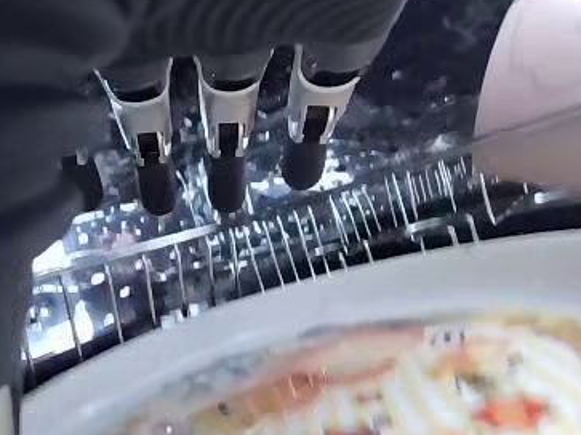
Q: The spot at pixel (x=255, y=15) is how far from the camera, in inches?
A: around 3 in
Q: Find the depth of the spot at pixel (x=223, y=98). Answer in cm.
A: around 15 cm
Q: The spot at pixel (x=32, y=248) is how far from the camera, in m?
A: around 0.06 m
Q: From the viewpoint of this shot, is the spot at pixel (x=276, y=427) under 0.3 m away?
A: yes
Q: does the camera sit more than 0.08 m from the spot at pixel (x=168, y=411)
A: yes
